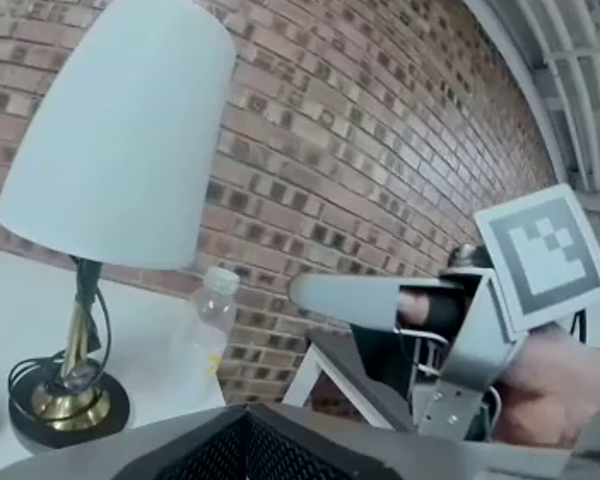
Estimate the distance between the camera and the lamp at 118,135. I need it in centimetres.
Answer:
In this image, the depth of the lamp at 118,135 is roughly 11 centimetres.
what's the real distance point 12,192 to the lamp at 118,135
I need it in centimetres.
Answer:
The distance of point 12,192 from the lamp at 118,135 is about 7 centimetres.
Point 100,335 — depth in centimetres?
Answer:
Point 100,335 lies at roughly 32 centimetres from the camera.
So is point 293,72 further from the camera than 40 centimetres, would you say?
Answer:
Yes
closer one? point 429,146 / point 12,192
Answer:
Between point 429,146 and point 12,192, the lens is nearest to point 12,192.
